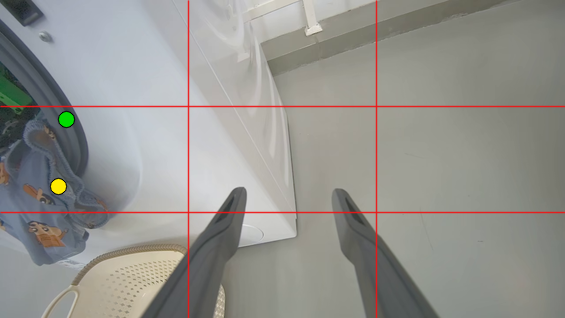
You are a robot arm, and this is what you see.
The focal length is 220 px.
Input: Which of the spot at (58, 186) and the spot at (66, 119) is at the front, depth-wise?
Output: The spot at (66, 119).
